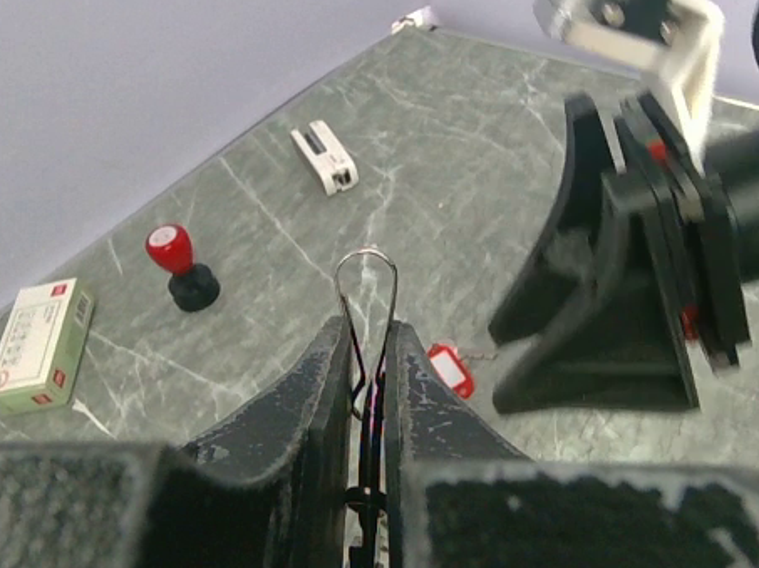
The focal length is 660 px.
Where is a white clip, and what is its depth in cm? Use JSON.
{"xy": [324, 160], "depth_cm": 65.3}
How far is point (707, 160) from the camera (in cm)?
23.3
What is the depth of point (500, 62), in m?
0.78
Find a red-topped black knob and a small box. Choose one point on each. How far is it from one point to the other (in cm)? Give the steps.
Red-topped black knob: at (180, 272), depth ≈ 55.2 cm
Small box: at (41, 342), depth ≈ 52.9 cm
Difference across the image ≈ 12.0 cm
Depth difference = 55.2 - 52.9 = 2.3 cm
Distance = √(difference across the image² + depth difference²) = √(12.0² + 2.3²) = 12.2 cm
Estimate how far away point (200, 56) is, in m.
0.70
